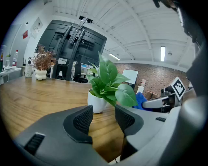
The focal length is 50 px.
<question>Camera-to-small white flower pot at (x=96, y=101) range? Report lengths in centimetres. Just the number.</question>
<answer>16.2</answer>
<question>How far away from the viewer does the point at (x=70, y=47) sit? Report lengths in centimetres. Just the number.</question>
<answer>53.5</answer>
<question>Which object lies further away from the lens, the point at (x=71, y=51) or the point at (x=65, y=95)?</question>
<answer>point at (x=71, y=51)</answer>
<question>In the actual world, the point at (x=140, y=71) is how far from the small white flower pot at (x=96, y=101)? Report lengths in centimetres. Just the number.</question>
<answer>418.4</answer>
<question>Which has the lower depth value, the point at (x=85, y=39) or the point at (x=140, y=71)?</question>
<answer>point at (x=85, y=39)</answer>
